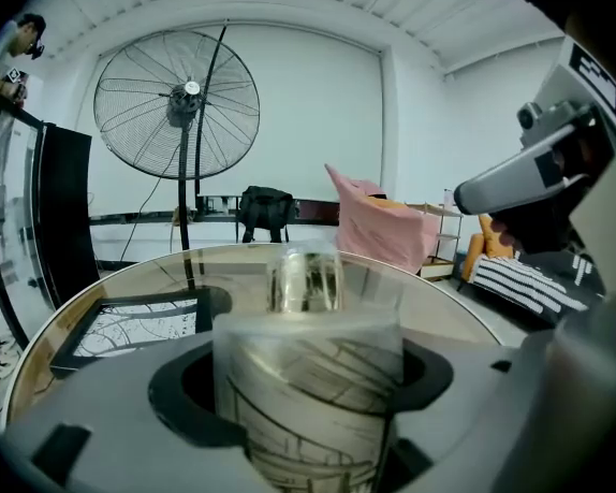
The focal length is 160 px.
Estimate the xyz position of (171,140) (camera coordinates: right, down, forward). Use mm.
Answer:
(-583, -455, 486)

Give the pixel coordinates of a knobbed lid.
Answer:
[306, 280]

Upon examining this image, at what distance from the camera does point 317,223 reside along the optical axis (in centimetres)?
168.1

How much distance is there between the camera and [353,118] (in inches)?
53.93

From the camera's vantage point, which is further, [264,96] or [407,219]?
[264,96]

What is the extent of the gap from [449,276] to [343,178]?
5.046 feet

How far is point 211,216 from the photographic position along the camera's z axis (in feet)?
4.580

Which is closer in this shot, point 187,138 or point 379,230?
point 187,138

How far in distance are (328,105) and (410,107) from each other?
0.923 meters

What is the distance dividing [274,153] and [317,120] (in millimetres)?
531

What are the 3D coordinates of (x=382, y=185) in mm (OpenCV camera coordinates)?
(807, -659, 1600)

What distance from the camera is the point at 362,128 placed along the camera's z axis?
1.414 metres

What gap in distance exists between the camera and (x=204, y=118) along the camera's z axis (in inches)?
21.91

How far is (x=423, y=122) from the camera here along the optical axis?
1.344 metres

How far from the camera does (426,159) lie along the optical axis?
1462mm

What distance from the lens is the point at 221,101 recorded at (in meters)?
0.571

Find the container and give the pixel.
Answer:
[311, 366]

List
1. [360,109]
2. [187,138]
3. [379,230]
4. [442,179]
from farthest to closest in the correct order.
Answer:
1. [442,179]
2. [360,109]
3. [379,230]
4. [187,138]

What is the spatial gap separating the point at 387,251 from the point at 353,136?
49.62 inches
